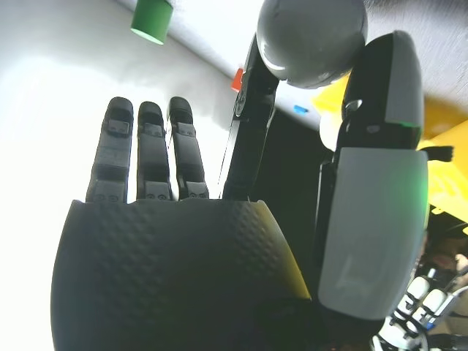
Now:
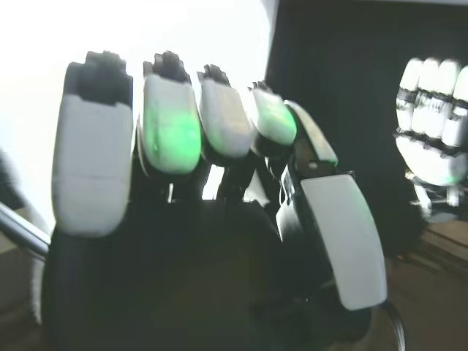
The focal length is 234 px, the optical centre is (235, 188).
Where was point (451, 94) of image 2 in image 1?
[419, 299]
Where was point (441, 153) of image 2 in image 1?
[402, 333]
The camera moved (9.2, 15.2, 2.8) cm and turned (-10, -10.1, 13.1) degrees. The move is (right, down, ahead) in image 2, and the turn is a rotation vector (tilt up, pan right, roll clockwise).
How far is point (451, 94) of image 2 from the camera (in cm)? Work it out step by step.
Same point in image 1: (419, 299)
Lens distortion: too large to triangulate
Depth by eye ≈ 26.5 cm
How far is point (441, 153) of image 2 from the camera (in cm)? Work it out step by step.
Same point in image 1: (402, 333)
Lens distortion: too large to triangulate
Depth by eye ≈ 30.9 cm
